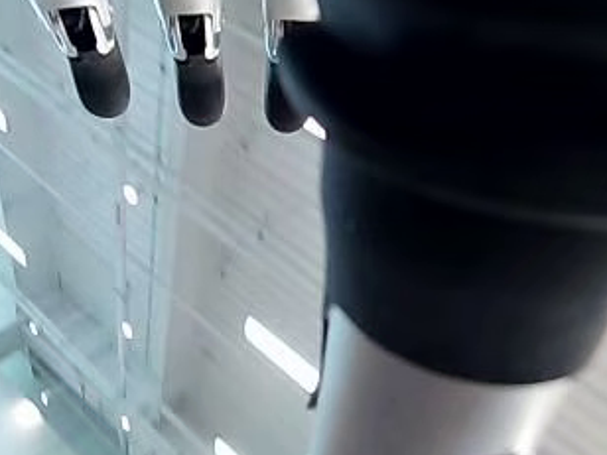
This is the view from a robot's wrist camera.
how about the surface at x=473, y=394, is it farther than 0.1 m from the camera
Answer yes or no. no
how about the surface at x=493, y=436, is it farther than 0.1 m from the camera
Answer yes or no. no
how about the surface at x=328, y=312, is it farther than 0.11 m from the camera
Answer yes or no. no
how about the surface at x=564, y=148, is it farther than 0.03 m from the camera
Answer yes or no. yes
